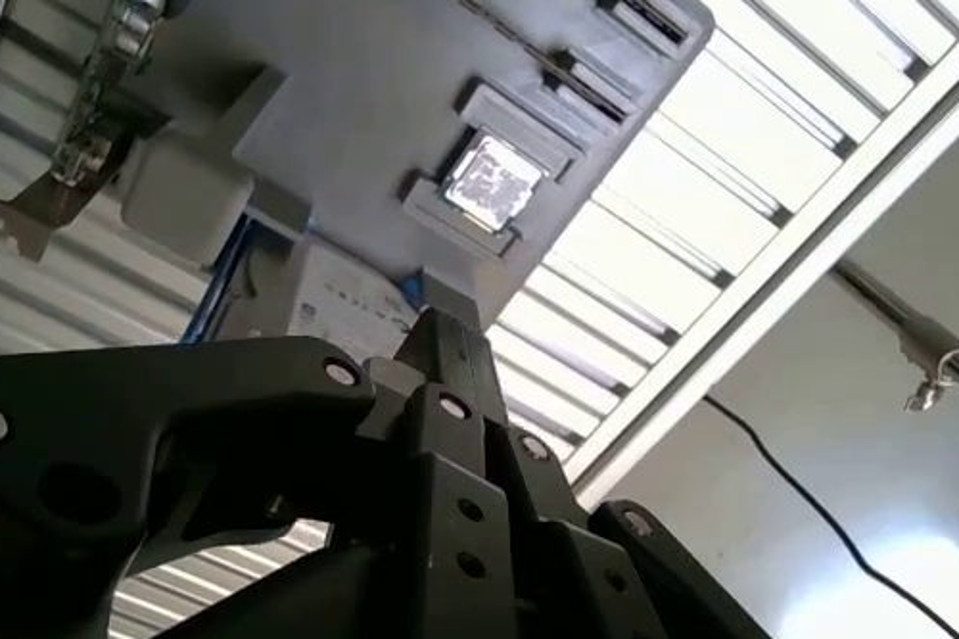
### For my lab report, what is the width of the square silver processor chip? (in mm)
The square silver processor chip: about 35 millimeters.

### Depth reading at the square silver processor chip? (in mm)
Looks like 335 millimeters.

